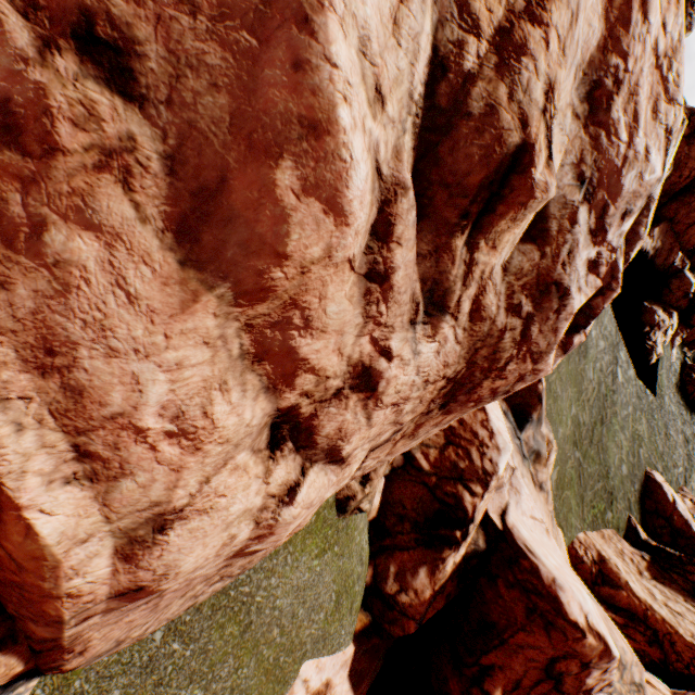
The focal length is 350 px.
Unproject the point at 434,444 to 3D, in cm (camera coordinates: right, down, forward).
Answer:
(197, 219, 782)

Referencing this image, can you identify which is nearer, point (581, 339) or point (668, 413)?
point (581, 339)

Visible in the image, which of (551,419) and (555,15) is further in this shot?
(551,419)

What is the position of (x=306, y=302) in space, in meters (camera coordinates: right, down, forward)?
(-0.23, -0.26, 2.00)

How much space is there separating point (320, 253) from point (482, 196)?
132cm

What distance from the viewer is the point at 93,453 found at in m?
1.78

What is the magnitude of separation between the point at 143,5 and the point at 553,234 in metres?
3.08

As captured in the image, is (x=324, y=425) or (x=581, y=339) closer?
(x=324, y=425)

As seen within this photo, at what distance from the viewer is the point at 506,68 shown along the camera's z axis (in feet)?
6.86

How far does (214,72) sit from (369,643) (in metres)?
8.92

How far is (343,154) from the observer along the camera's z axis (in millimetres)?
1654

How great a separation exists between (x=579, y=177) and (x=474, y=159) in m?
1.34

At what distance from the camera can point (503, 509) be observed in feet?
28.6

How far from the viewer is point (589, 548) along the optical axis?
24016 mm

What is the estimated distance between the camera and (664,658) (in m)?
19.1

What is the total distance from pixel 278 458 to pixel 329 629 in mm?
5032

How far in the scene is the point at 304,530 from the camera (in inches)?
197

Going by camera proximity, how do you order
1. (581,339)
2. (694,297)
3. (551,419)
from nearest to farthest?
(581,339) → (551,419) → (694,297)

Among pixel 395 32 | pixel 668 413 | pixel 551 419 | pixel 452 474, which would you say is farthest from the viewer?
pixel 668 413

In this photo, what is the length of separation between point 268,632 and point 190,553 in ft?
11.4

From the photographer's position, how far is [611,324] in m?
31.7

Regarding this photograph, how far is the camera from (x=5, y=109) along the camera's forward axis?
133 cm

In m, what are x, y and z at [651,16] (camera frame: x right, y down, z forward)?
(2.44, -2.66, 2.80)
